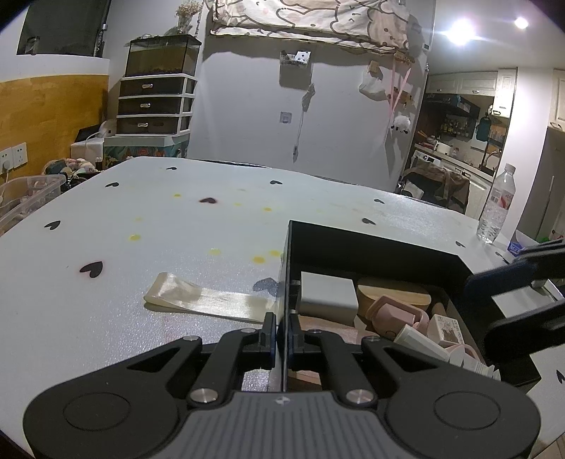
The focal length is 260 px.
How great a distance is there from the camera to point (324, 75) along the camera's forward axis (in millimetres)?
1047

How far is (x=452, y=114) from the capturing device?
2601mm

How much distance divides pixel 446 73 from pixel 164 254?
3.641 m

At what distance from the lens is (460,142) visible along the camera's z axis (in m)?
2.581

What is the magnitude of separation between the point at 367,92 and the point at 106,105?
1.419 metres

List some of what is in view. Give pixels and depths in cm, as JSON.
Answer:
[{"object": "black box", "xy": [371, 244], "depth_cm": 25.1}, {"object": "white tabletop", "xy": [141, 247], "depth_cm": 28.4}]

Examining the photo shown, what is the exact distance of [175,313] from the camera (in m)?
0.211

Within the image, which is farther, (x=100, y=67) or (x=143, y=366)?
(x=100, y=67)

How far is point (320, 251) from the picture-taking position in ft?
0.840

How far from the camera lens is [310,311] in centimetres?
21.6

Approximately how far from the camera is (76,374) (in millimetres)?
133

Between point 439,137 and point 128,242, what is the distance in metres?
3.963

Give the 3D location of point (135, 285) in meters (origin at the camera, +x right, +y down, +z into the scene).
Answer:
(-0.143, 0.027, 0.229)

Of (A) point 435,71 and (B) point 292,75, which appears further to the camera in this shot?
(A) point 435,71

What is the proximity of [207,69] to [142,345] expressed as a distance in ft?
4.412

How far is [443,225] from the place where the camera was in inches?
22.54

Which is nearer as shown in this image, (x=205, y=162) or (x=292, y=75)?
(x=205, y=162)

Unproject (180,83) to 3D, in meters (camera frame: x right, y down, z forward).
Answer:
(-0.433, -0.747, 0.889)
